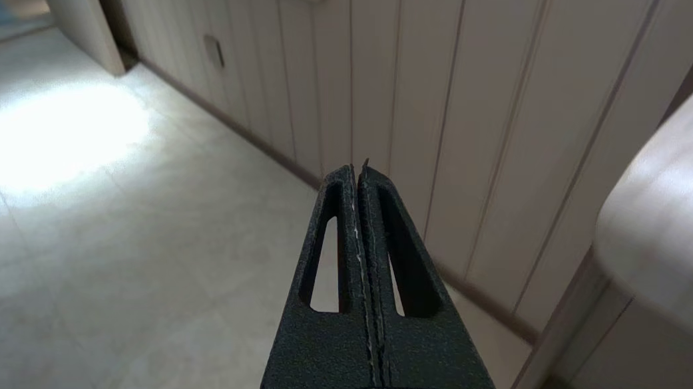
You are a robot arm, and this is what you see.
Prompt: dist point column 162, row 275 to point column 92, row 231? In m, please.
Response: About 0.344 meters, straight-line.

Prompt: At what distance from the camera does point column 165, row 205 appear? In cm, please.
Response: Roughly 141.5 centimeters.

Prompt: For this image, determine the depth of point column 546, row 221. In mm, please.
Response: Point column 546, row 221 sits about 782 millimeters away.

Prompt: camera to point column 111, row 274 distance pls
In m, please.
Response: Looks like 1.195 meters.

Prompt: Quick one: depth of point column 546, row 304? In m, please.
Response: Estimated at 0.884 meters.

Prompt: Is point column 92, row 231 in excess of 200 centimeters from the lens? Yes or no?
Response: no

